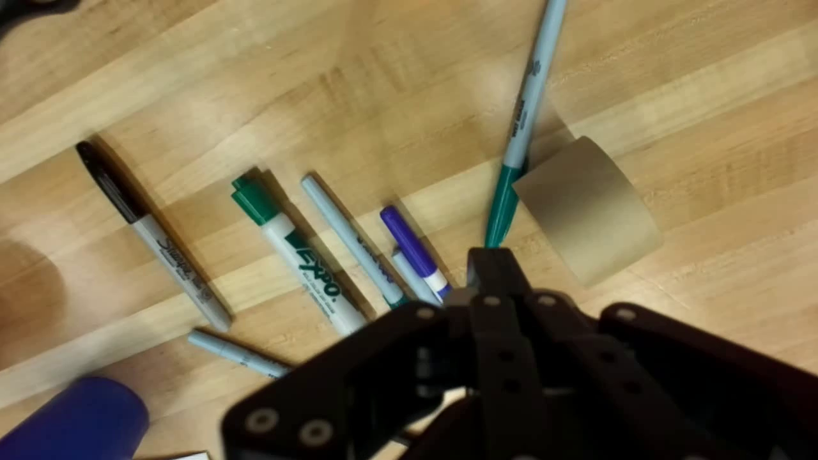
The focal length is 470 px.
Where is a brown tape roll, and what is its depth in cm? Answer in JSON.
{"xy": [578, 193], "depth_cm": 20.7}
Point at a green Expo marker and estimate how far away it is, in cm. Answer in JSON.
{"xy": [251, 195], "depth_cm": 25.8}
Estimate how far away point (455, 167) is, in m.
0.26
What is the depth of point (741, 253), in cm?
27.0
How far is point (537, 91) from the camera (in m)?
0.24
